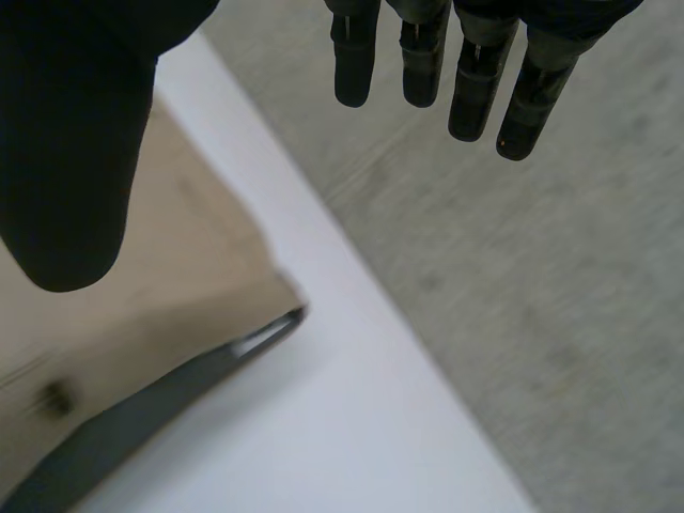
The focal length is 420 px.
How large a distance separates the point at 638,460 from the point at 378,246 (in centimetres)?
44.4

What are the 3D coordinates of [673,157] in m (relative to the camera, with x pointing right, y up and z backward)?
(0.399, 0.114, -0.496)

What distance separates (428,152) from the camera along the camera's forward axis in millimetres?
625

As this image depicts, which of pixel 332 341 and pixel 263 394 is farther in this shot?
pixel 332 341

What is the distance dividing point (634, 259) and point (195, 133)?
23.04 inches

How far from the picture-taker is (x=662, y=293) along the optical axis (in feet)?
1.673

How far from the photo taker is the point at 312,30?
0.694 meters

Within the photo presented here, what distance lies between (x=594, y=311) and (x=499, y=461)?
254 mm

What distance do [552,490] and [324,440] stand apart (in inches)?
14.61

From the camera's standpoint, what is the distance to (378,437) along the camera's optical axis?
48.4cm

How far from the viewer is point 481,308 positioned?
60.7cm

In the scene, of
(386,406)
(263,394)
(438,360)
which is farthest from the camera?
(438,360)

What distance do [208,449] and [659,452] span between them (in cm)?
54.5

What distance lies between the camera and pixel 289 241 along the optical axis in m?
0.573

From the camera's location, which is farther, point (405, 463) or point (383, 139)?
point (383, 139)

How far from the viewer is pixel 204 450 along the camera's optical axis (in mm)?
356

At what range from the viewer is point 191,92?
613mm

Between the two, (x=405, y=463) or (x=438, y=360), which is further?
(x=438, y=360)

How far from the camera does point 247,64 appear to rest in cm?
75.7

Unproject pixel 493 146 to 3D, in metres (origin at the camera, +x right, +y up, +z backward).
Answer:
(0.216, 0.148, -0.585)

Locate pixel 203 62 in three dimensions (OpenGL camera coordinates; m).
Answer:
(-0.229, 0.325, -0.713)

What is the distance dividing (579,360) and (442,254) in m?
0.228

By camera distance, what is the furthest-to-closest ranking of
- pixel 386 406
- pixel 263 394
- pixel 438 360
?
pixel 438 360 → pixel 386 406 → pixel 263 394
